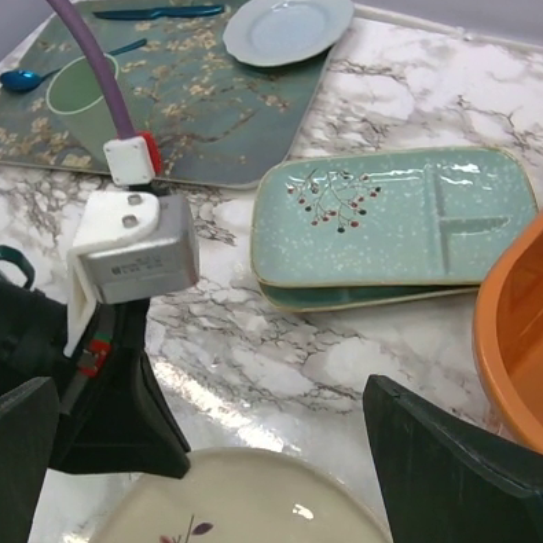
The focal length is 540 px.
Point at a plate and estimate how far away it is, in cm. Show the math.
Pixel: (292, 22)
Endpoints: (225, 40), (354, 8)
Size in the image = √((354 - 225)² + (40 - 8)²) = 133 px
Actual size ≈ 15.0 cm
Depth = focal length · actual size / size in the image = 540 · 15.0 / 133 = 60.9 cm
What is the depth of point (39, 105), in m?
0.71
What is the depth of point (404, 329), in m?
0.42
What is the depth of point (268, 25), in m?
0.64
